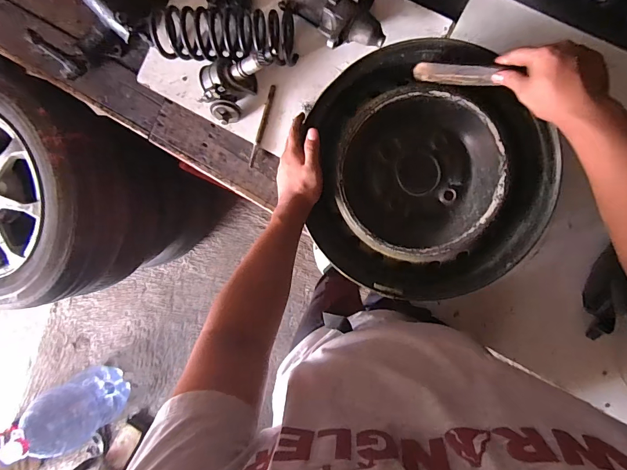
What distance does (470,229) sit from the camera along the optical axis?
533 millimetres

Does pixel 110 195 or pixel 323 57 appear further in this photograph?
pixel 110 195

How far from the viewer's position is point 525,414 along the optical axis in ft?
0.846

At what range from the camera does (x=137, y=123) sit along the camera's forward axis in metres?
0.784

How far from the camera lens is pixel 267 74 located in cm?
71.8

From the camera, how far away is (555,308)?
660 millimetres

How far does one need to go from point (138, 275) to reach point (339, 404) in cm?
143.1

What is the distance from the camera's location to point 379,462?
0.225m

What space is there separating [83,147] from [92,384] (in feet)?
3.651

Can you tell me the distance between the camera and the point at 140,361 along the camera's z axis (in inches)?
61.96

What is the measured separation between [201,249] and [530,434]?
1387mm

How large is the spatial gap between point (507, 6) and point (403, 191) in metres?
0.389

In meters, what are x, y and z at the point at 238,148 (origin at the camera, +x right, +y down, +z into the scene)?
(-0.153, -0.177, 0.746)

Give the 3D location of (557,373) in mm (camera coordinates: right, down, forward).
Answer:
(457, 259, 663)

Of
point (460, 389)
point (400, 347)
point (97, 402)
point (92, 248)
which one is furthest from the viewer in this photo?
point (97, 402)

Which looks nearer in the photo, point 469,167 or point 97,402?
point 469,167

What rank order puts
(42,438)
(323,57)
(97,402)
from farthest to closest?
(97,402)
(42,438)
(323,57)

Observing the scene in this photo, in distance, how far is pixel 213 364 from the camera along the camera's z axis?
373 millimetres

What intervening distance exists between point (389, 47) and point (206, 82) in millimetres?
333

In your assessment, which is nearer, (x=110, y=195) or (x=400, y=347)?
(x=400, y=347)

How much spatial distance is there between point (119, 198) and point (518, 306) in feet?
3.103

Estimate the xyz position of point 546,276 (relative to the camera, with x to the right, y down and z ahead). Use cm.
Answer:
(43.1, 7.7, 66.1)

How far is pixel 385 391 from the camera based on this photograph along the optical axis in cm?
31.6
